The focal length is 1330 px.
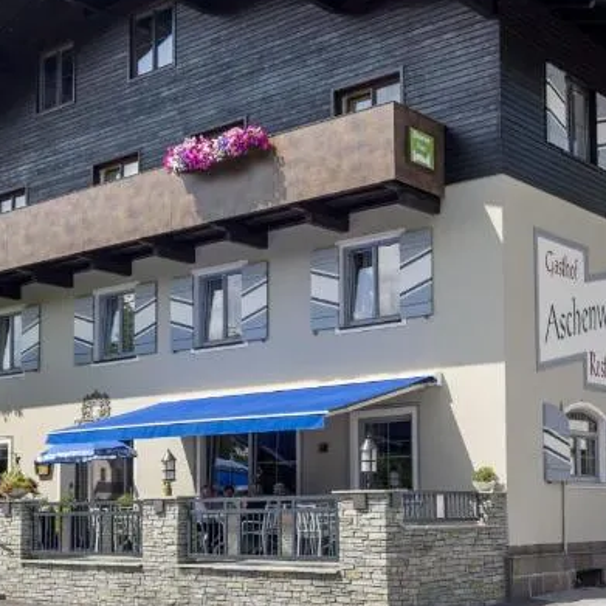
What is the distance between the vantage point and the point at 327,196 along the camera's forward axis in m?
20.1

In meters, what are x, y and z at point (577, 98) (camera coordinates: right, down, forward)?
(4.64, -3.46, 22.36)

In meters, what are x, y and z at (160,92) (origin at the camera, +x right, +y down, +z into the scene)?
(-2.71, -4.00, 25.05)

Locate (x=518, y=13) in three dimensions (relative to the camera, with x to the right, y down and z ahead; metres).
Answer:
(3.39, -4.56, 20.78)

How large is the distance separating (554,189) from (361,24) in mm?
4192

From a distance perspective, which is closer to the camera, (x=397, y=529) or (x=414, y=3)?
(x=397, y=529)

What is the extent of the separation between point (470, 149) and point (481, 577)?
6372mm

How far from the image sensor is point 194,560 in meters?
19.5

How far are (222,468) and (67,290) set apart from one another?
5593 millimetres

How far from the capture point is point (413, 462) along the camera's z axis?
66.9ft

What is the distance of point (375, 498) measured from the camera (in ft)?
56.1

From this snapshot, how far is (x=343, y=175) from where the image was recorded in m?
19.8

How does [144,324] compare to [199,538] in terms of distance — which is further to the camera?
[144,324]

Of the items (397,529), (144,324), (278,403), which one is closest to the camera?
(397,529)

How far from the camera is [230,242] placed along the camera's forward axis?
899 inches

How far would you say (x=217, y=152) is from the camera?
70.4 feet

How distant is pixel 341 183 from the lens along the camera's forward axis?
65.1 feet

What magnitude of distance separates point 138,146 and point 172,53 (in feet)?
6.18

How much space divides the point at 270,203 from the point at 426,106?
9.51ft

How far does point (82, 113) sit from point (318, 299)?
7.76m

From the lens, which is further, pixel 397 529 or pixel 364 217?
pixel 364 217

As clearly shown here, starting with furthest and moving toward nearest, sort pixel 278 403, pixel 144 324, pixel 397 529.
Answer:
1. pixel 144 324
2. pixel 278 403
3. pixel 397 529

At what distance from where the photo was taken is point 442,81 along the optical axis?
67.8ft
